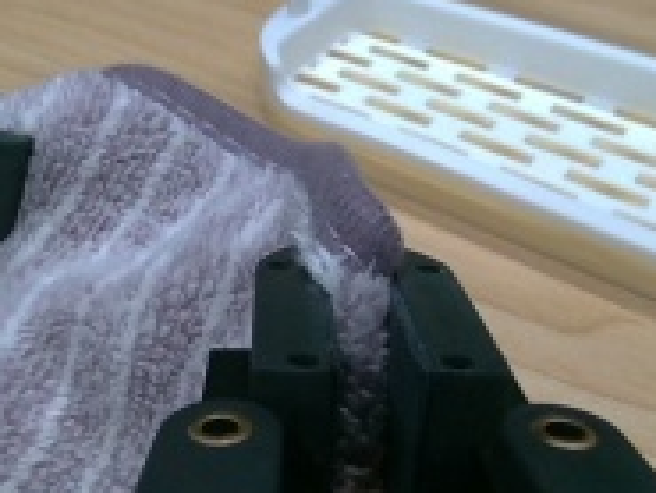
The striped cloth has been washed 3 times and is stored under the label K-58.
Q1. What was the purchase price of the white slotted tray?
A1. The purchase price of the tray cannot be determined from the photo.

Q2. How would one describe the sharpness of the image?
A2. The image is rather soft and lacks fine, crisp detail.

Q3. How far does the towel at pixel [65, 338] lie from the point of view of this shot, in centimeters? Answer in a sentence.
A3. The camera is 13 cm from the towel at pixel [65, 338].

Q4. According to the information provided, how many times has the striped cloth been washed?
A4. The striped cloth has been washed 3 times.

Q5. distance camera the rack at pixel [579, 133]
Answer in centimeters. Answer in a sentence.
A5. It's roughly 23 cm from the lens.

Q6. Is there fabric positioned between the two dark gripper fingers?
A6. Yes, there is.

